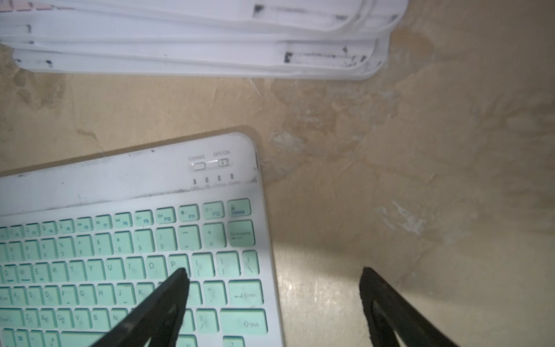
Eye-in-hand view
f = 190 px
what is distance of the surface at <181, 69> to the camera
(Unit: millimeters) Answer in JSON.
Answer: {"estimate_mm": 117}
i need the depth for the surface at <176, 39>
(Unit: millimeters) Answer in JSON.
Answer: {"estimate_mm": 106}
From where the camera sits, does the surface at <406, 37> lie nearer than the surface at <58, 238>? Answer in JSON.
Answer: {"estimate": true}
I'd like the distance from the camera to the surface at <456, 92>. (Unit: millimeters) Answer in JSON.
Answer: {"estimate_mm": 96}
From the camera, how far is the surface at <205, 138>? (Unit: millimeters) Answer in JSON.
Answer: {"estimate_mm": 121}
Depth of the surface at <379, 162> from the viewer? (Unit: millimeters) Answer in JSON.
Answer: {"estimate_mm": 105}
